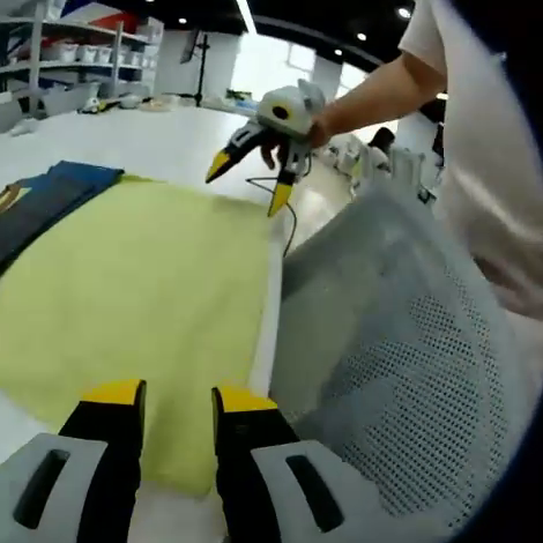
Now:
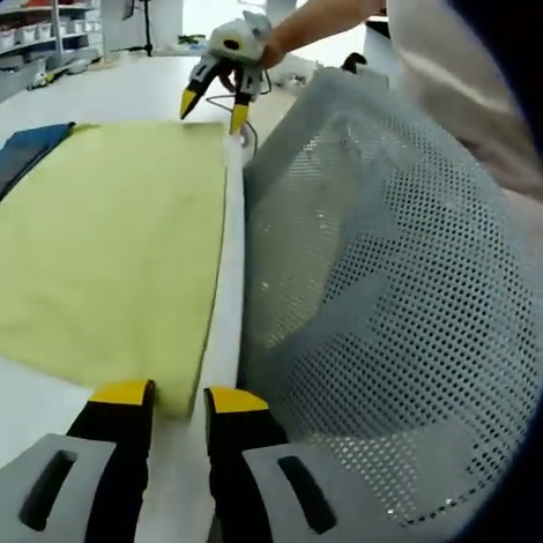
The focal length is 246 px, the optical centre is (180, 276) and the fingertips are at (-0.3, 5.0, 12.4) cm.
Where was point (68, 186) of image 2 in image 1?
[112, 244]
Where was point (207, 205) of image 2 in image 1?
[247, 295]
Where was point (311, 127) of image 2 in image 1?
[357, 237]
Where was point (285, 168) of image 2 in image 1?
[323, 272]
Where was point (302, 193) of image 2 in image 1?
[338, 307]
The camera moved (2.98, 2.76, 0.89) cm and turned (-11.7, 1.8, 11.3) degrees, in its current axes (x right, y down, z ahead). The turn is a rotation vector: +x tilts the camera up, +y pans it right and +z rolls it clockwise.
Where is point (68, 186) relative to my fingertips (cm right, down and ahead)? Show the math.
In image 1: (112, 244)
Lens distortion: too large to triangulate
Depth by eye: about 23.5 cm
Right of the camera: about -12.2 cm
Down from the camera: about -9.8 cm
From the fingertips = (right, down, depth) - fingertips = (-12.2, -9.8, 23.5) - (-0.3, 5.0, 12.4) = (-11.9, -14.8, 11.1) cm
Is that point where the fingertips would close? no
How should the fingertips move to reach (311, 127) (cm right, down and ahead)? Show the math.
In image 1: (357, 237)
Lens distortion: too large to triangulate
Depth by eye: about 17.0 cm
Right of the camera: about 11.9 cm
Down from the camera: about -13.6 cm
From the fingertips = (right, down, depth) - fingertips = (11.9, -13.6, 17.0) - (-0.3, 5.0, 12.4) = (12.2, -18.6, 4.6) cm
Is that point where the fingertips would close? no
